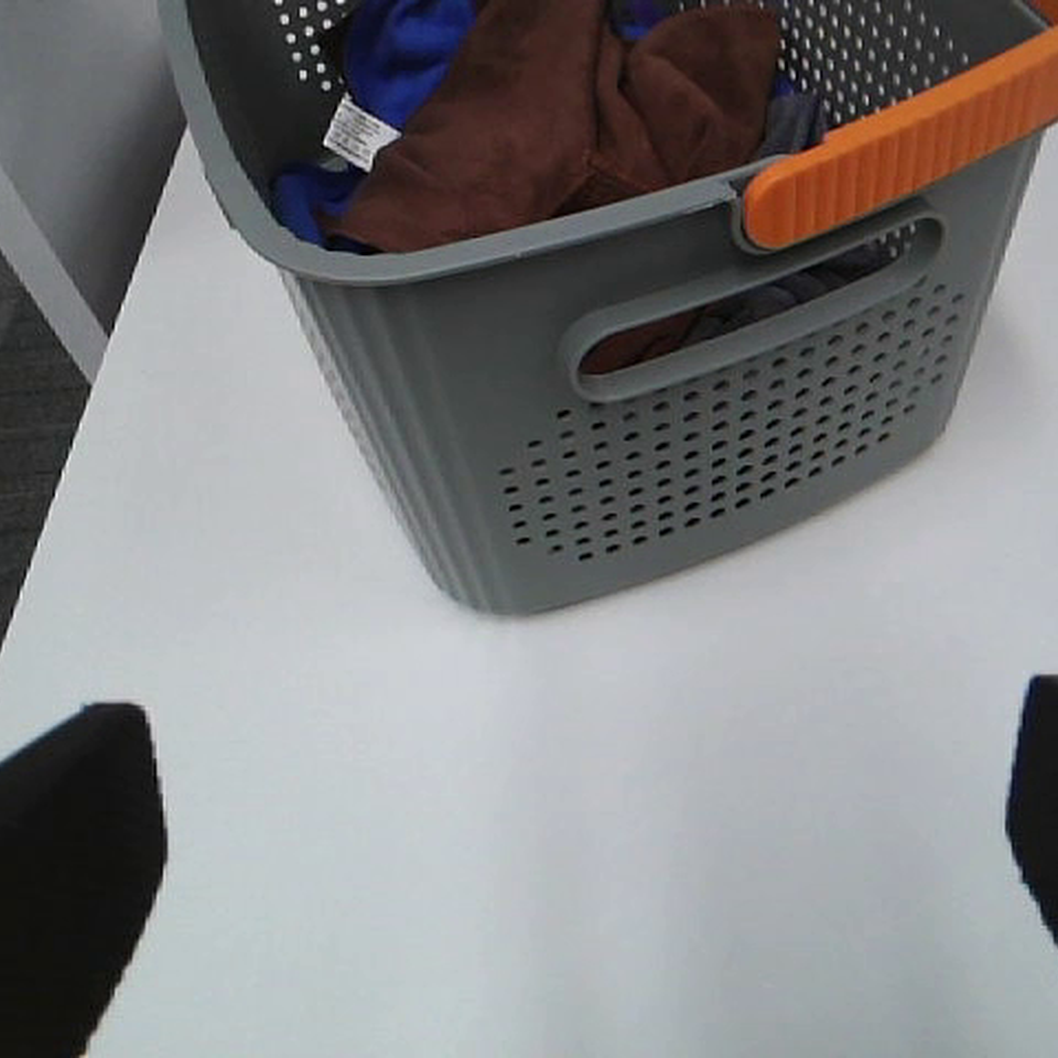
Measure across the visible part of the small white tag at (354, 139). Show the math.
True span ≈ 2.9 cm
Edge pixels: (339, 160), (372, 115)
Span in pixels = √((372 − 339)² + (160 − 115)²) = 56 px
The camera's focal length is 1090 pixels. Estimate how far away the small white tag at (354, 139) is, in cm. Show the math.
Distance = focal length × true span ÷ span in pixels = 1090 × 2.9 ÷ 56 = 56.4 cm
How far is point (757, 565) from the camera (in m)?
0.432
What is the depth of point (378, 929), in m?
0.360
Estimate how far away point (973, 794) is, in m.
0.367
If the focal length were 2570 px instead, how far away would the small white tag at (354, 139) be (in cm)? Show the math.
Distance = focal length × true span ÷ span in pixels = 2570 × 2.9 ÷ 56 = 133.1 cm
